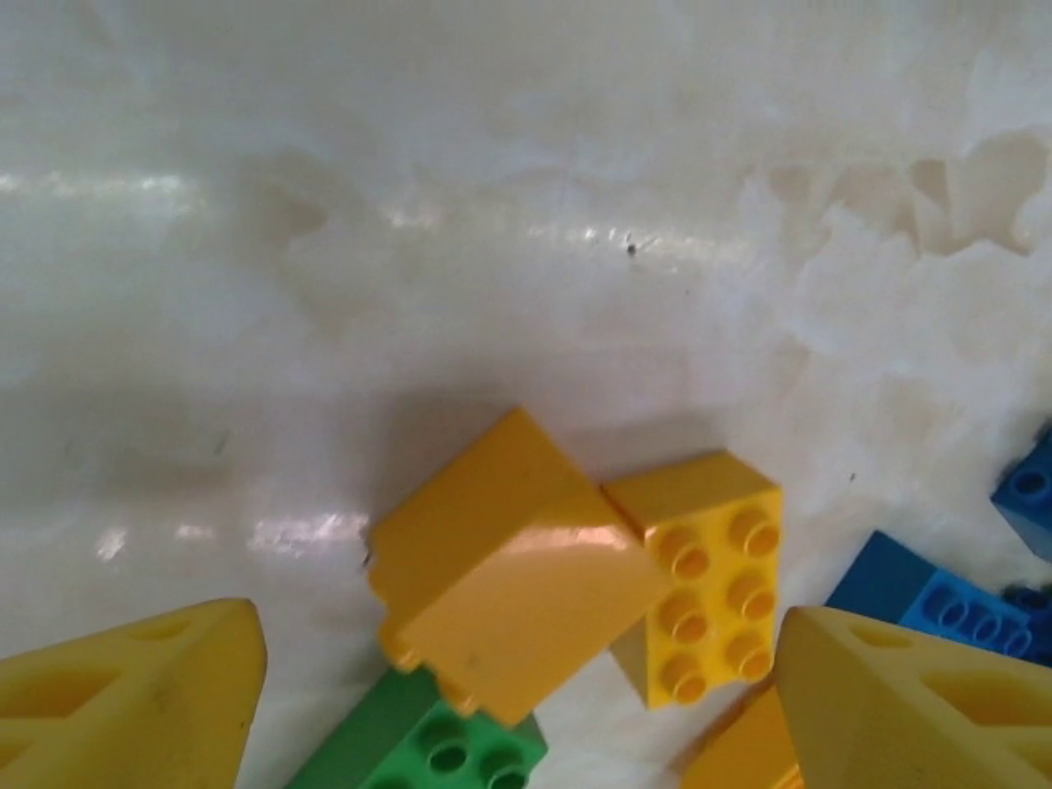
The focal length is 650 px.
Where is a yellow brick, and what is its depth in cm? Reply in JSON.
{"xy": [707, 513], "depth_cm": 12.7}
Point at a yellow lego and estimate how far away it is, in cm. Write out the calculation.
Location: (510, 574)
Edge pixels: (398, 667), (599, 492)
Apparent span = √((599 − 398)² + (667 − 492)²) = 267 px
Physical span ≈ 4.3 cm
Depth = focal length × physical span / apparent span = 650 × 4.3 / 267 = 10.5 cm
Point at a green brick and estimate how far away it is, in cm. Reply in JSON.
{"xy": [400, 740], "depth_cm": 12.0}
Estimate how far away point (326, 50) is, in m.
0.097
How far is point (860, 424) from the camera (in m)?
0.157
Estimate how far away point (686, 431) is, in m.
0.141
